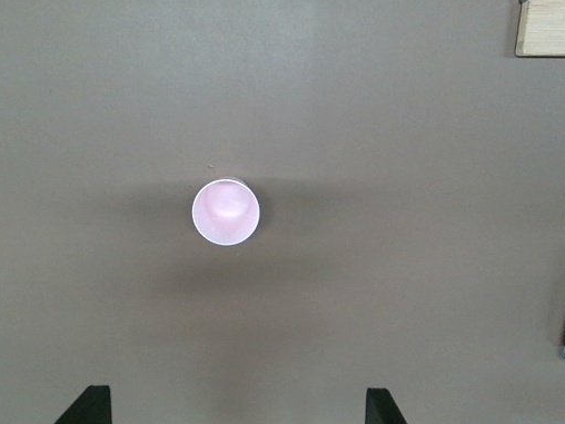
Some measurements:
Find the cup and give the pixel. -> (x=226, y=213)
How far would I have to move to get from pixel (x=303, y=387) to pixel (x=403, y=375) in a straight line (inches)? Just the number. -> 6.2
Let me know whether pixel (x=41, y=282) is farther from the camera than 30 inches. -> no
